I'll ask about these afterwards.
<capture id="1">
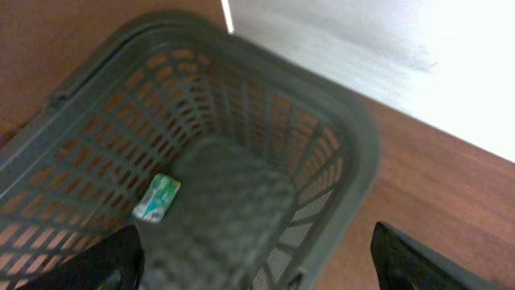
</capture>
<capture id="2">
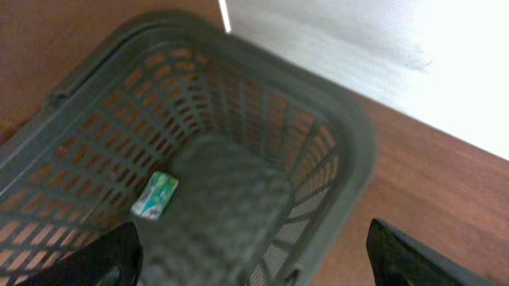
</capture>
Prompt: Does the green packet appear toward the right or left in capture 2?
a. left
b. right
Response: a

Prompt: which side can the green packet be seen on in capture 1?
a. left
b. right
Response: a

